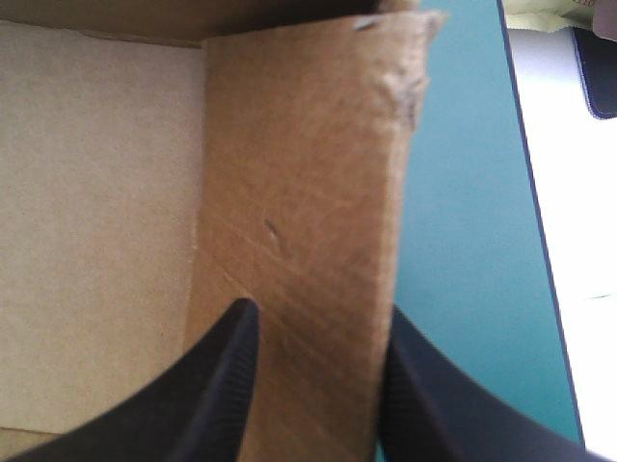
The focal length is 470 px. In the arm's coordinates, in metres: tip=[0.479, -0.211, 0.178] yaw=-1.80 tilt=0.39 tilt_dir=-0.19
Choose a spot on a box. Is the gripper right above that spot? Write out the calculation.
Box: pixel (166, 93)
Spot straight below the gripper: (312, 282)
Gap right in the image ~ -0.070 m
Gap up in the image ~ 0.086 m
Image right, in the arm's axes = (cos(yaw), sin(yaw)) = (cos(-1.80), sin(-1.80)) = (-0.227, -0.974)
Image up, in the arm's axes = (-sin(yaw), cos(yaw)) = (0.974, -0.227)
Move = gap right * image right + gap up * image up = -0.070 * (-0.227, -0.974) + 0.086 * (0.974, -0.227) = (0.100, 0.049) m
Target = tip + move = (0.479, -0.211) + (0.100, 0.049) = (0.579, -0.162) m
Length of the move = sqrt(0.100**2 + 0.049**2) = 0.111 m
Lined up (within 0.02 m)? 0.111 >= 0.02, so no
